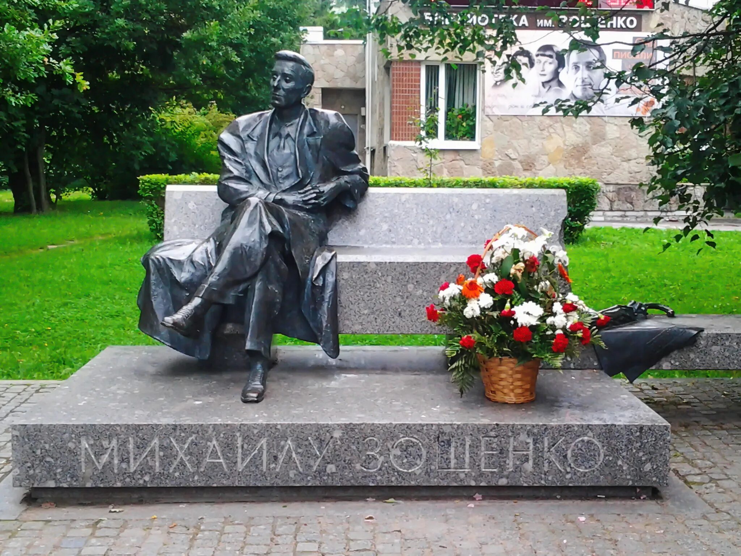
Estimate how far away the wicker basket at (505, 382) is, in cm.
425.8
